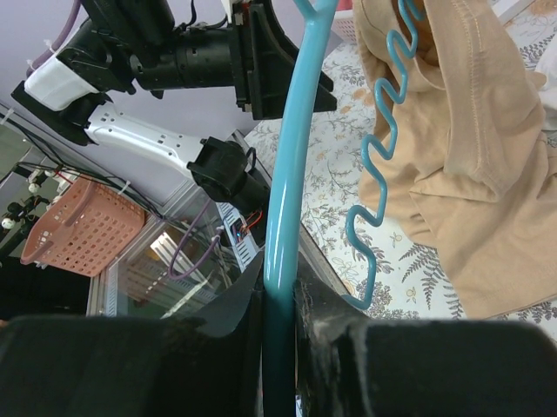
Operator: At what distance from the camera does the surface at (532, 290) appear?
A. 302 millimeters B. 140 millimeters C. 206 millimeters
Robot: A
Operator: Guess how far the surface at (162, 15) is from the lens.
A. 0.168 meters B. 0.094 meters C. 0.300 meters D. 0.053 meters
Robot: C
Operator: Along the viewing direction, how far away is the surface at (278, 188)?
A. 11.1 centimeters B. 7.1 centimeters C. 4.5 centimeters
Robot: A
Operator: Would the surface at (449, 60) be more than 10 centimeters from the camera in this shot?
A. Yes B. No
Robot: A
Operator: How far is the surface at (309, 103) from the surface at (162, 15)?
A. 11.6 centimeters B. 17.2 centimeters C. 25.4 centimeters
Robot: C
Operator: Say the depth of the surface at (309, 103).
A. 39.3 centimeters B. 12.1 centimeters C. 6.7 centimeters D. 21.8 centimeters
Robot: B
